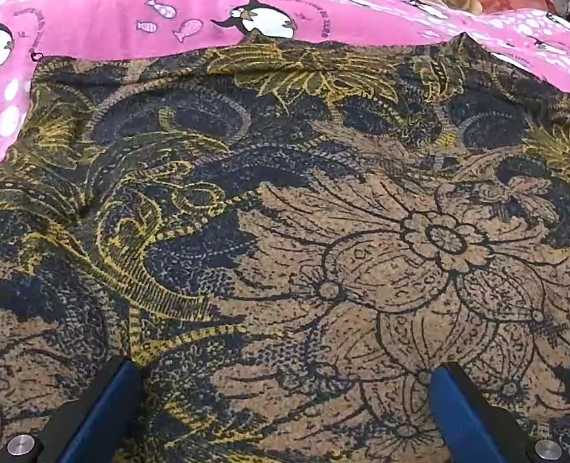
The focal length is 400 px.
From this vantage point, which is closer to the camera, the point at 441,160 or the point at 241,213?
the point at 241,213

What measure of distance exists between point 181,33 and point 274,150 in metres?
0.124

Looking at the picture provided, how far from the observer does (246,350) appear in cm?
10.7

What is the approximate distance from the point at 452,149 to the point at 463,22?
276 mm

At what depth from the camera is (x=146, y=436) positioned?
8.9cm

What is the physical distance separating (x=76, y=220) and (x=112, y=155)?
0.131 feet

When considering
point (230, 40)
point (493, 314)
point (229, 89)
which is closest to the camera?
point (493, 314)

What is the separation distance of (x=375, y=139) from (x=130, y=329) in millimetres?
134

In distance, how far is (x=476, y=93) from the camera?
214 millimetres

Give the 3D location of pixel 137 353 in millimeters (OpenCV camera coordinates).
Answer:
(-43, 35, 106)

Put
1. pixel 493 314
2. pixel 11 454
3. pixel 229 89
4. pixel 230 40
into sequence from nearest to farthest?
pixel 11 454, pixel 493 314, pixel 229 89, pixel 230 40

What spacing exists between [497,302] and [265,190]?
93 mm

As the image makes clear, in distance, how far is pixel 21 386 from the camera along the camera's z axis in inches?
3.33

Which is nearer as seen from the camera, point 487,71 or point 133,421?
point 133,421

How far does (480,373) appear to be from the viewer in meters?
0.106

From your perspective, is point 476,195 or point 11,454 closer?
point 11,454

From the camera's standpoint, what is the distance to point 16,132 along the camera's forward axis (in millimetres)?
183

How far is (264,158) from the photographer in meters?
0.163

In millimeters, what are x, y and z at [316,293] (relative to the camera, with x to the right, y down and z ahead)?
(10, 19, 120)

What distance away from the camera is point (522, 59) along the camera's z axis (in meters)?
0.281

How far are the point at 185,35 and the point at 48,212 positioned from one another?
0.494 ft

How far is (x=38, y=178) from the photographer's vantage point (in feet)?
0.472

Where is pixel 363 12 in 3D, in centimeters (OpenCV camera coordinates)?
(5.7, -16.1, 25.7)
